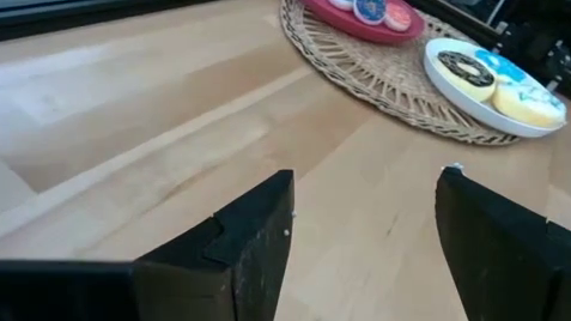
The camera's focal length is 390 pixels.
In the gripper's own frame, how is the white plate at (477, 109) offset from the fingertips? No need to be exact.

0.17 metres to the right; 0.08 metres down; 0.32 metres forward

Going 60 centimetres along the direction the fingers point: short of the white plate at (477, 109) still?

no

